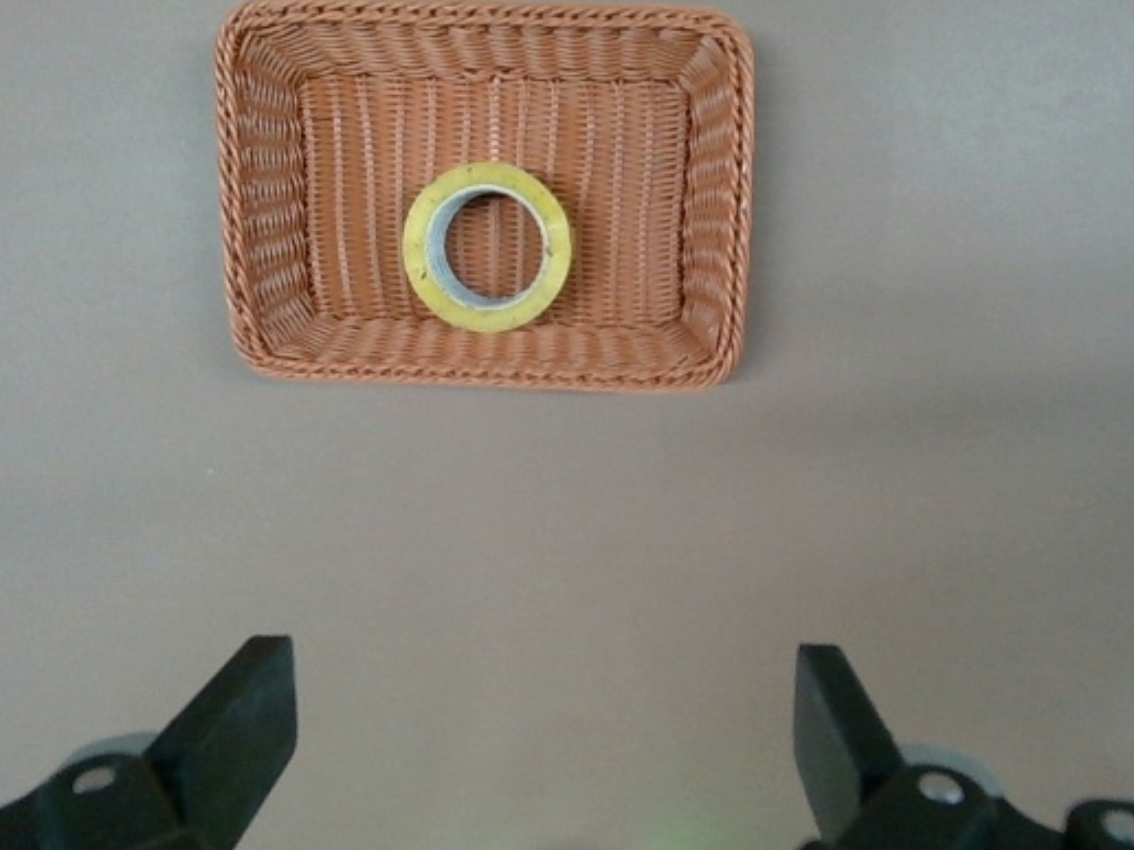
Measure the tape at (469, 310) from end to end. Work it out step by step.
Physical span ≈ 11.1 cm
Opposite edges: (427, 187), (547, 307)
Span in pixels = √((547 − 427)² + (307 − 187)²) = 170 px
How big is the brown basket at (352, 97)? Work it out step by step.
Physical span ≈ 34.1 cm
Opposite edges: (224, 187), (749, 201)
Span in pixels = √((749 − 224)² + (201 − 187)²) = 525 px
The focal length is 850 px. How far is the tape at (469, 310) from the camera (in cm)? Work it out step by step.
Distance from the camera = focal length × physical span ÷ span in pixels = 850 × 11.1 ÷ 170 = 55.5 cm
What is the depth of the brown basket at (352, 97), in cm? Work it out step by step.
Distance from the camera = focal length × physical span ÷ span in pixels = 850 × 34.1 ÷ 525 = 55.2 cm
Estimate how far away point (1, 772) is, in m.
0.699
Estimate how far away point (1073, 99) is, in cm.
59.5
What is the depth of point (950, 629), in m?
0.670
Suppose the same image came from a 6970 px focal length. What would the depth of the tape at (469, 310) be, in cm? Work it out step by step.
Distance from the camera = focal length × physical span ÷ span in pixels = 6970 × 11.1 ÷ 170 = 455.1 cm
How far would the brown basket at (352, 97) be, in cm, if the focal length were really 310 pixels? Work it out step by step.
Distance from the camera = focal length × physical span ÷ span in pixels = 310 × 34.1 ÷ 525 = 20.1 cm
